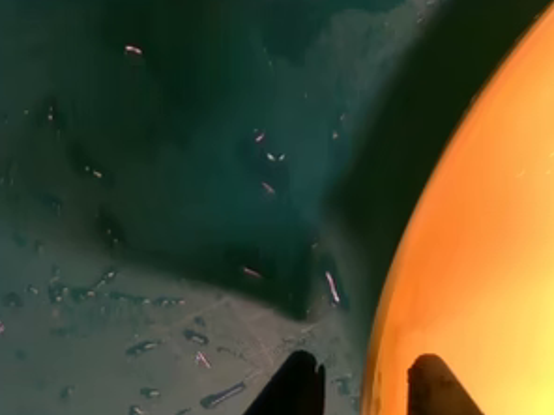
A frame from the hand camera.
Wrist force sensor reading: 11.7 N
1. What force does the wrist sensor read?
The wrist force sensor reads 11.7 N.
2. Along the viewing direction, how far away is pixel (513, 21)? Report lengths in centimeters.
roughly 8.7 centimeters
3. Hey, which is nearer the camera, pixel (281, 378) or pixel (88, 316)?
pixel (281, 378)
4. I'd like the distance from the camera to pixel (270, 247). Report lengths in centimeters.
roughly 10.3 centimeters
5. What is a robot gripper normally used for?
Grasping and holding things
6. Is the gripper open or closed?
Open
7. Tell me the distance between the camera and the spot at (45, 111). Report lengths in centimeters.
roughly 9.4 centimeters
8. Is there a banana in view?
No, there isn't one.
